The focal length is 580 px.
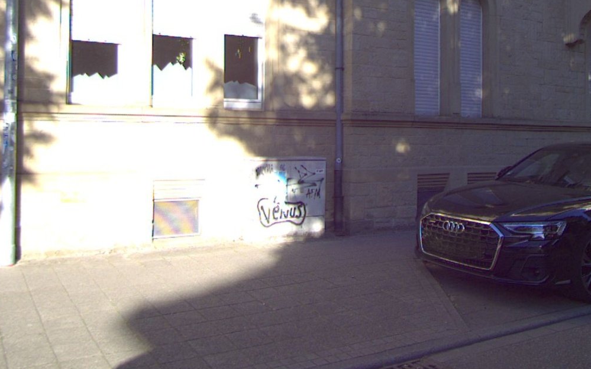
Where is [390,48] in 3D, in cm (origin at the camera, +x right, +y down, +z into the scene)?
(147, -201, 880)

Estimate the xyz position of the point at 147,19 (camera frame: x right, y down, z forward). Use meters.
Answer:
(-1.89, -2.03, 7.30)

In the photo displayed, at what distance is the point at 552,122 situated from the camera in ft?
35.2

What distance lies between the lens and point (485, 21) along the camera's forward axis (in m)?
9.91

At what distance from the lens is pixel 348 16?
8355mm

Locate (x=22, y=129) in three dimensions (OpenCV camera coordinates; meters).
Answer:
(-3.08, -0.60, 6.55)

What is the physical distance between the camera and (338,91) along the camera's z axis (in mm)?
8528

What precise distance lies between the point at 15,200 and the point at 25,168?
35 cm

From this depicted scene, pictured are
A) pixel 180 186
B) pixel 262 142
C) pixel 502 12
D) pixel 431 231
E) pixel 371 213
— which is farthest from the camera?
pixel 502 12

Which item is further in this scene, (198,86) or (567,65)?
(567,65)

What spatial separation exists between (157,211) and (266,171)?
149 centimetres

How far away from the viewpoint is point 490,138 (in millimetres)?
10028

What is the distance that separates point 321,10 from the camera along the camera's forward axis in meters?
8.44

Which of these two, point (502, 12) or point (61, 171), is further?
point (502, 12)

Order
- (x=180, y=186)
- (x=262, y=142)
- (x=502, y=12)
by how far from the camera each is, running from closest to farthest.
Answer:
(x=180, y=186) < (x=262, y=142) < (x=502, y=12)

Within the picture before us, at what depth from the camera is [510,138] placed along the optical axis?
10.3 metres

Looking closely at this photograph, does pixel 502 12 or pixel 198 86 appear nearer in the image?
pixel 198 86

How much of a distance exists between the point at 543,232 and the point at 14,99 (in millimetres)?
5719

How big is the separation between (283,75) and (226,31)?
0.99 m

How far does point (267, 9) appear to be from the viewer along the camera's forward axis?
8070mm

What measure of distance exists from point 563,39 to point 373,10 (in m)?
4.49

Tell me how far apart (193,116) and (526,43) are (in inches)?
253

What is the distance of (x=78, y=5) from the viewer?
6.92 m
